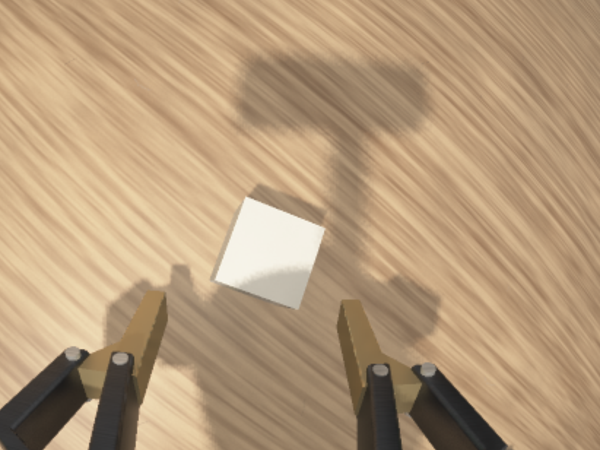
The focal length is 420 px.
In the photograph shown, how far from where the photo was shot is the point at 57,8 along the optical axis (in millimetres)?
172

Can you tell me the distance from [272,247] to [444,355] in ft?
0.385

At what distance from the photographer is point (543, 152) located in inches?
9.76

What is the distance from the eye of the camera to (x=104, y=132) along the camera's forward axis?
6.75 inches

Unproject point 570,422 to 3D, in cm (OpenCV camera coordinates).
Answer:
(19.2, 13.6, 22.7)

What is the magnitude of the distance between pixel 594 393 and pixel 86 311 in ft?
1.087

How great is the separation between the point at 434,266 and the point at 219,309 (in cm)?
11.0

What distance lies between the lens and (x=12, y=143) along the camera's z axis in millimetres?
158

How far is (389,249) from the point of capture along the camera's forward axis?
20.2cm

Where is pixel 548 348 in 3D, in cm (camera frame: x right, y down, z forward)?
(16.0, 7.8, 22.7)

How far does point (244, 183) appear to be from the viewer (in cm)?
18.7

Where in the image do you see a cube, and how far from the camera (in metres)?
[267,254], 0.152 metres

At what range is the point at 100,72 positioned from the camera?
0.174 meters

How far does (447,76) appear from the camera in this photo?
0.232 meters
